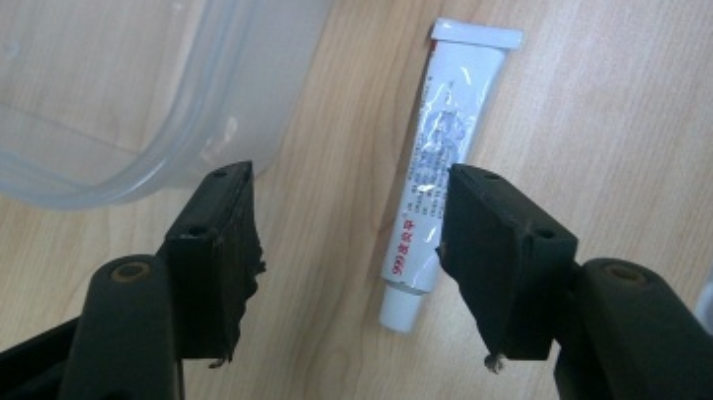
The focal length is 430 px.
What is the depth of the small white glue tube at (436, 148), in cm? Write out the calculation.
Actual size ≈ 11.4 cm
Endpoints: (384, 295), (480, 26)
Apparent size = √((480 - 384)² + (295 - 26)²) = 286 px
Depth = focal length · actual size / apparent size = 430 · 11.4 / 286 = 17.1 cm
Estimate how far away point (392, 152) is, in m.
0.19
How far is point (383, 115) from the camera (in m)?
0.19
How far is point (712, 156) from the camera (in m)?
0.17
